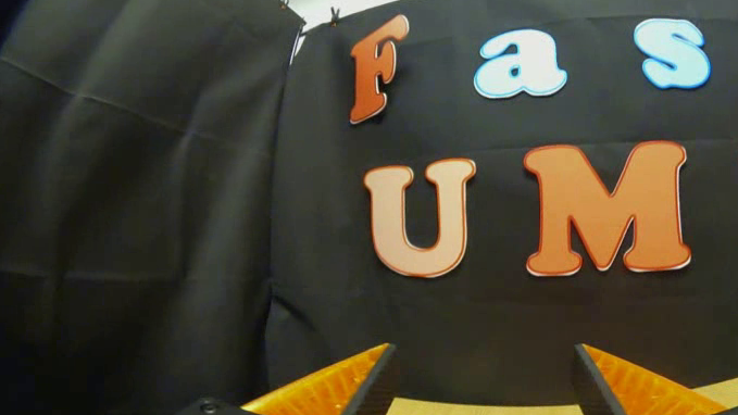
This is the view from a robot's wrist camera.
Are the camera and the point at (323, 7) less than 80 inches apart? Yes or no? Yes.
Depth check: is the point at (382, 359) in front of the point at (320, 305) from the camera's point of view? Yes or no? Yes.
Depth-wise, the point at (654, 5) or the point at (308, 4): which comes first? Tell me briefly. Looks like the point at (654, 5).
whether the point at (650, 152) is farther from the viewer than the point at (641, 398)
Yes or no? Yes.
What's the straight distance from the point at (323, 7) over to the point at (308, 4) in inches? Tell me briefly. 5.4 inches
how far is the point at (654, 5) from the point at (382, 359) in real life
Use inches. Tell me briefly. Straight line: 46.2 inches.
